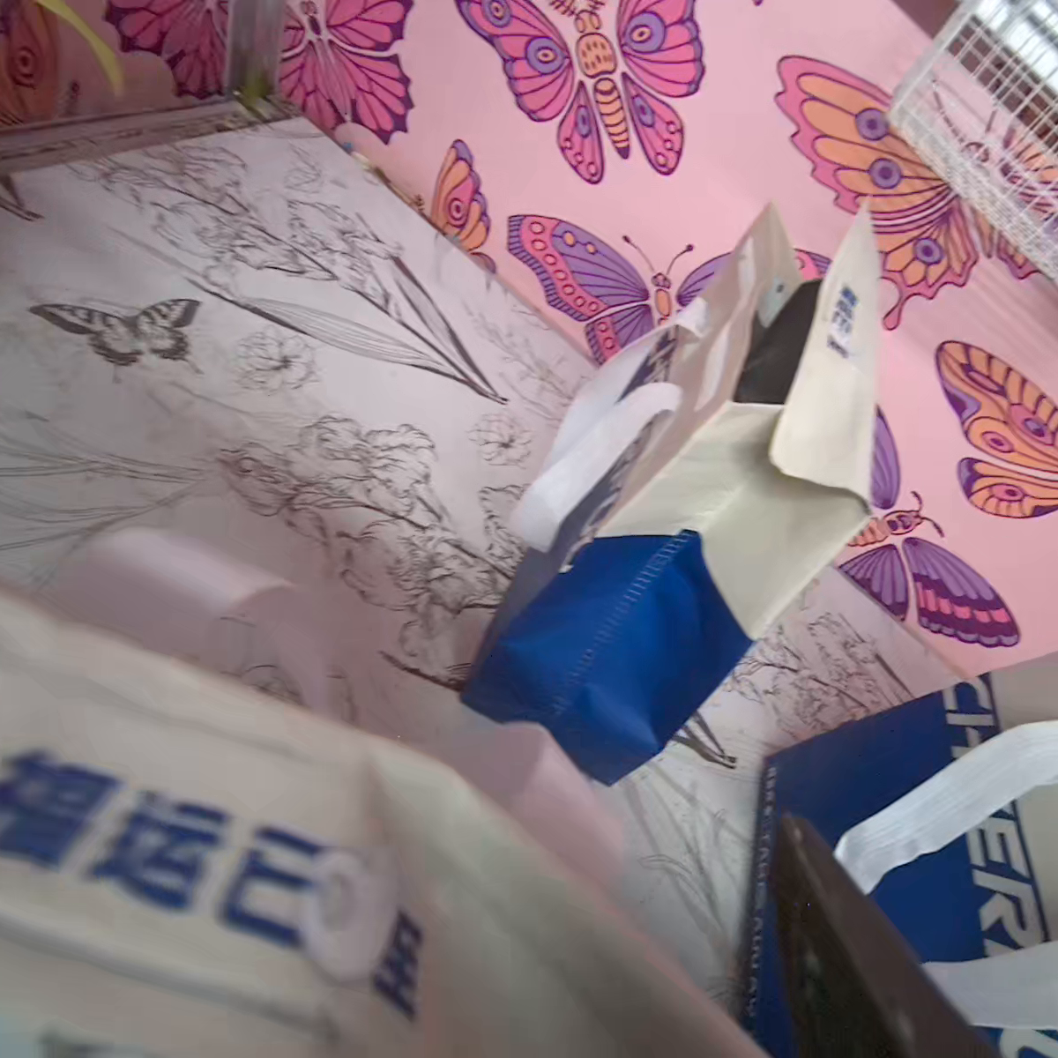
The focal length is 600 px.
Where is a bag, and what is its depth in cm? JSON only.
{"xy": [696, 501], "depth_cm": 24.6}
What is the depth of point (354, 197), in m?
0.58
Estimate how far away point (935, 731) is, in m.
0.35
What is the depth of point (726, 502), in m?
0.25
